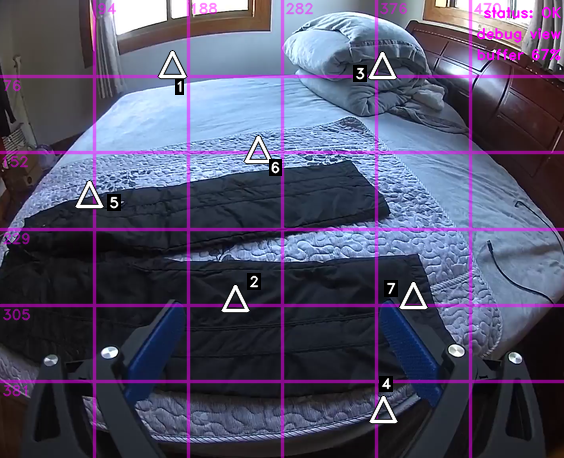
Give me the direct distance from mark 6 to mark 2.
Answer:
They're about 46.3 centimeters apart.
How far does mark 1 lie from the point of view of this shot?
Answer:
Looks like 149.6 centimeters.
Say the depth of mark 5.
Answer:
It's 50.7 centimeters away.
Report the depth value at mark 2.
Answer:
About 33.7 centimeters.
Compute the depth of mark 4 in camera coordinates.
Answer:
Roughly 22.4 centimeters.
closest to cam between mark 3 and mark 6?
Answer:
Pretty sure it's mark 6.
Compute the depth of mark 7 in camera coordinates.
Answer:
I'd say 33.8 centimeters.
